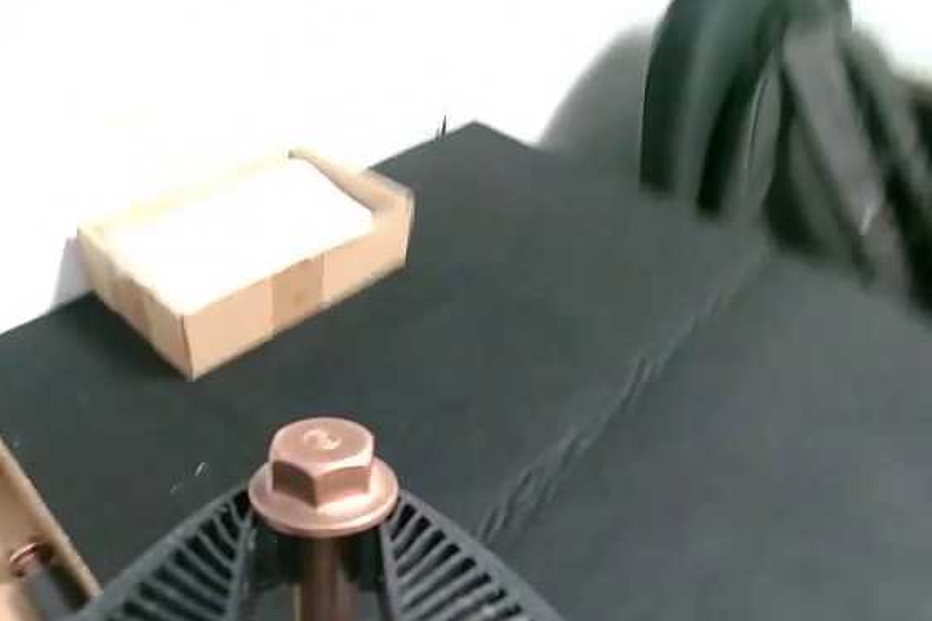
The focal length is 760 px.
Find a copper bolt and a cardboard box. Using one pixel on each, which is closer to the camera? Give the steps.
Copper bolt: pixel (321, 489), depth: about 10.8 cm
Cardboard box: pixel (202, 339), depth: about 42.2 cm
Depths: 10.8 < 42.2
Closer to the camera: copper bolt
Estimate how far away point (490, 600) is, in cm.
9.4
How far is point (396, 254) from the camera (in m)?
0.528
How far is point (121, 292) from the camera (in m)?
0.445
